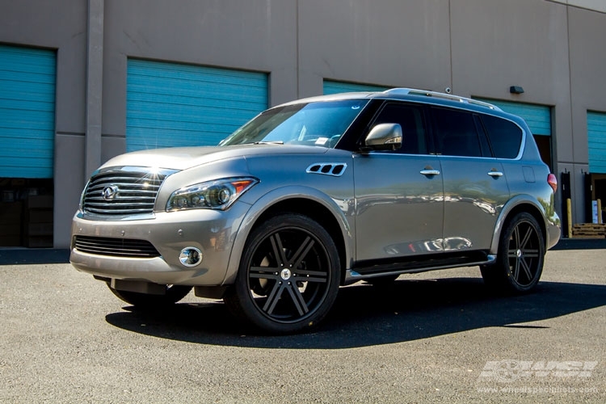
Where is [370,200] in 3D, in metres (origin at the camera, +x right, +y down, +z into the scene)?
(0.54, -0.01, 5.32)

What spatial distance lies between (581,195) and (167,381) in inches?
807

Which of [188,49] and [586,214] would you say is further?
[586,214]

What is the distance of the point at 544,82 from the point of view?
21109mm

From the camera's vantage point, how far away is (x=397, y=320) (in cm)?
550

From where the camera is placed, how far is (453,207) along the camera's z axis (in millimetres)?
6121

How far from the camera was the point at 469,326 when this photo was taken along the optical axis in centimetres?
522

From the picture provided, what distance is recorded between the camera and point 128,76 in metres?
14.0

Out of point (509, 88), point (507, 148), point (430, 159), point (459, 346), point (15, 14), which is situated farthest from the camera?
point (509, 88)

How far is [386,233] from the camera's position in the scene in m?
5.47

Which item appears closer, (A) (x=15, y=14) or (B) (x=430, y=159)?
(B) (x=430, y=159)

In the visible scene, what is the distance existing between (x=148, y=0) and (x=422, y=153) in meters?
10.1

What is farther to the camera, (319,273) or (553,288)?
(553,288)

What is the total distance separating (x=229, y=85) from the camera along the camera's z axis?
49.6ft

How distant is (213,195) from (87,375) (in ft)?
4.76

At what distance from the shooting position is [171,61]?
1438 cm

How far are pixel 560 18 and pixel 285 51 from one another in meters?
10.9

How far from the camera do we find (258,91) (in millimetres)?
15594

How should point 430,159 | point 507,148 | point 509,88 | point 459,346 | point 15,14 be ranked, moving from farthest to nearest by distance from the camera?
1. point 509,88
2. point 15,14
3. point 507,148
4. point 430,159
5. point 459,346

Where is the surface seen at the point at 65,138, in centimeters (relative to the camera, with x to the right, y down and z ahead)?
(-476, -127, 1324)

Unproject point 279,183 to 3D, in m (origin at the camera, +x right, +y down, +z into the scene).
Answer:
(-0.16, -0.13, 4.73)

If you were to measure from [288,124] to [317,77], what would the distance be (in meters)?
10.7

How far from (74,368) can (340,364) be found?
5.00 feet
